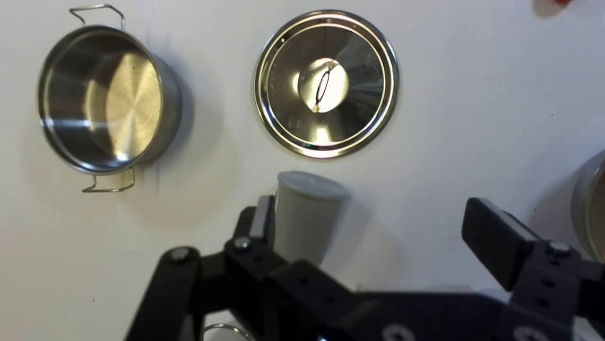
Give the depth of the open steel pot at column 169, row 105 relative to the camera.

about 0.242 metres

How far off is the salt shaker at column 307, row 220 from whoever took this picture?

about 0.216 metres

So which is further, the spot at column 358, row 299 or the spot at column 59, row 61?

the spot at column 59, row 61

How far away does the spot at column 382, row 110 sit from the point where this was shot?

about 0.231 metres

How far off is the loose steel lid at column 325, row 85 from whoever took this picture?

about 0.238 metres

